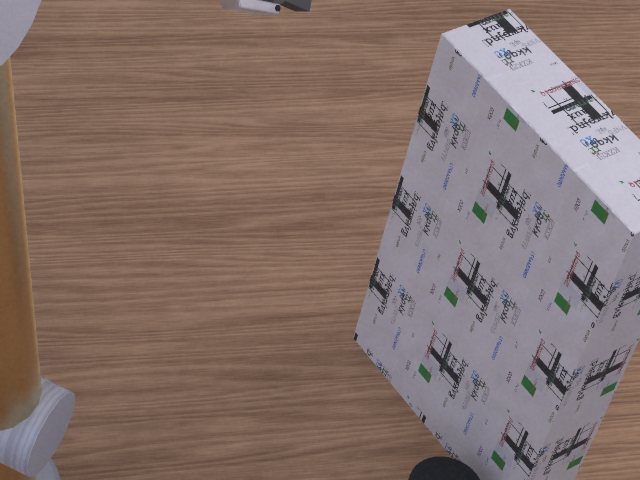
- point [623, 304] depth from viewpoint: 46in
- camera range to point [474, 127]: 47in
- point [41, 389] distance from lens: 45in
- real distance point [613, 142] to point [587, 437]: 9in
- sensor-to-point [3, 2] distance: 32in
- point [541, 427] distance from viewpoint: 49in
